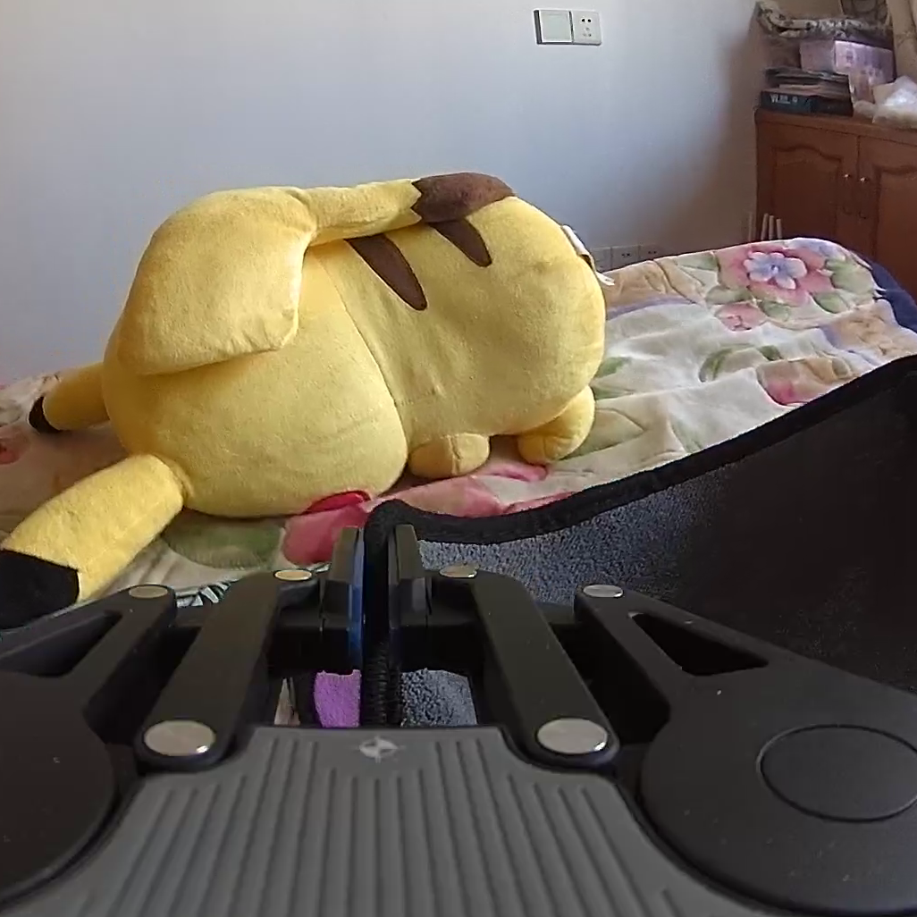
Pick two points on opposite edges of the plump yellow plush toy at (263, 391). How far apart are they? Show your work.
Real span ~ 22.1 cm
Opposite edges: (203, 198), (300, 511)
Span in pixels = sqrt((300 - 203)**2 + (511 - 198)**2) = 328 px
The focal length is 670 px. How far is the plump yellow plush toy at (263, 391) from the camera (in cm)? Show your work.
Depth = focal length * real span / span in pixels = 670 * 22.1 / 328 = 45.1 cm
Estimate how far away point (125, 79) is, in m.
1.211
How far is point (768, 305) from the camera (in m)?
0.718
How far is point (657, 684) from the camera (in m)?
0.067
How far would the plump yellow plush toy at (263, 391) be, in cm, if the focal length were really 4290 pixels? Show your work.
Depth = focal length * real span / span in pixels = 4290 * 22.1 / 328 = 289.1 cm
